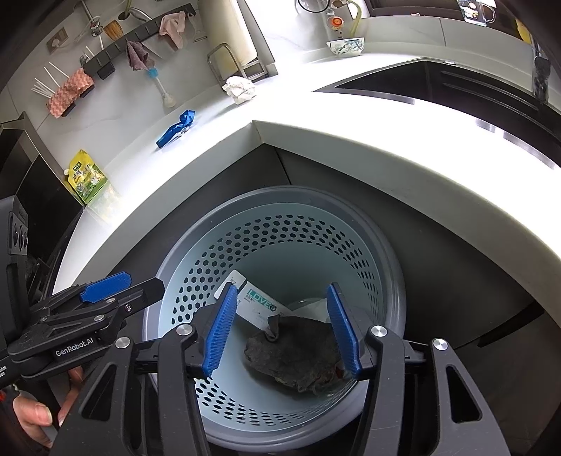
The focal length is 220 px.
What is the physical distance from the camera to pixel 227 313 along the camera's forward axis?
0.101 meters

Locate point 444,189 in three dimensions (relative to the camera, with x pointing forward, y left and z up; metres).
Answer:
(0.093, -0.091, 0.028)

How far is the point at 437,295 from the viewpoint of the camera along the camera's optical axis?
0.507ft

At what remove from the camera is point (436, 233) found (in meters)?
0.124

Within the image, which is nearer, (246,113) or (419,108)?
(419,108)

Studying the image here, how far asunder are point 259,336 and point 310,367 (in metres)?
0.088

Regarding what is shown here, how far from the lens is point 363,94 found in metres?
0.191

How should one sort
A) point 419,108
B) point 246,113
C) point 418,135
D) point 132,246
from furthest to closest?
1. point 246,113
2. point 132,246
3. point 419,108
4. point 418,135

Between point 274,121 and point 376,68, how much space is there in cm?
26.9

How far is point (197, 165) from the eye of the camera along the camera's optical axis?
23.5cm

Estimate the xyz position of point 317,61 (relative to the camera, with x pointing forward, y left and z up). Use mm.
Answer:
(487, -108, 543)

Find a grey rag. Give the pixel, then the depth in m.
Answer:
(295, 354), 0.264 m

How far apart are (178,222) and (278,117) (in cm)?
18.2

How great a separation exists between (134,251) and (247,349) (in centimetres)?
21.4

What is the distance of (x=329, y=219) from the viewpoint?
0.223 metres

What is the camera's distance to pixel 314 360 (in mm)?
251

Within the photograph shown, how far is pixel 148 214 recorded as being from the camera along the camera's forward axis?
0.746 ft

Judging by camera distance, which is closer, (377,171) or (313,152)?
(377,171)
